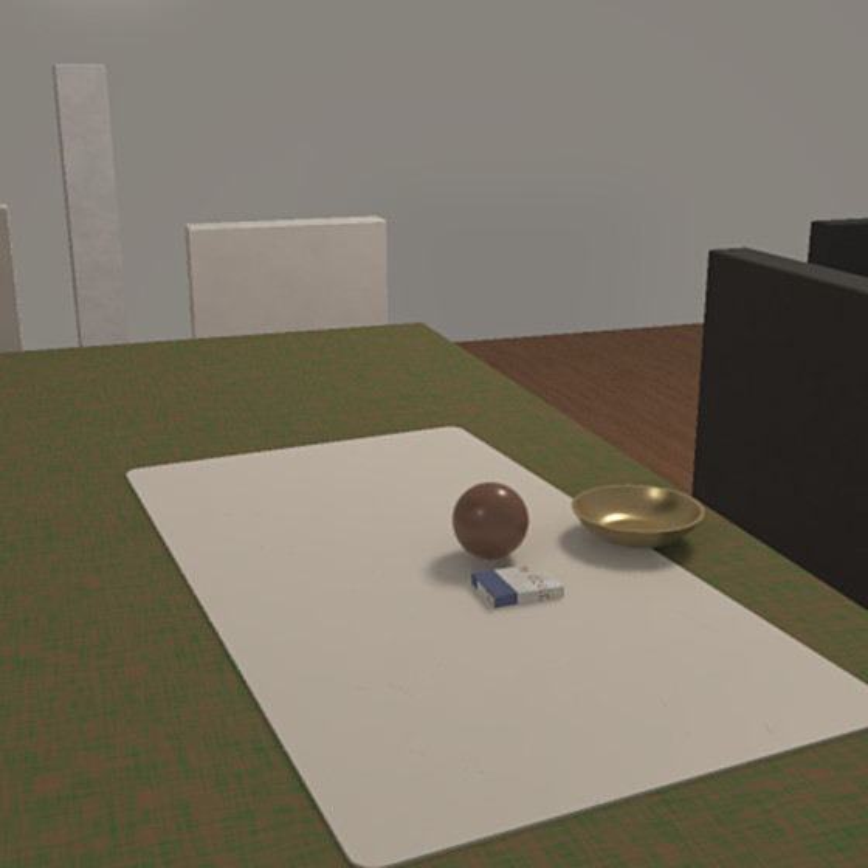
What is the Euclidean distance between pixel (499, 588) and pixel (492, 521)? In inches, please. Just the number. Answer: 2.3
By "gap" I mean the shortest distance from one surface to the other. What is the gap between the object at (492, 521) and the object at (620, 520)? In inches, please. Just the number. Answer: 1.7
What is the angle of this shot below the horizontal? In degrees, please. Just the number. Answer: 18
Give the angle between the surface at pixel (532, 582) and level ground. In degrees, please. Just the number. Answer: 1
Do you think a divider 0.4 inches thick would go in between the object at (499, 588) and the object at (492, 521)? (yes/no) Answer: Yes
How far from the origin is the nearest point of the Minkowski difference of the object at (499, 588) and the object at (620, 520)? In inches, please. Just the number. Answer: 2.4
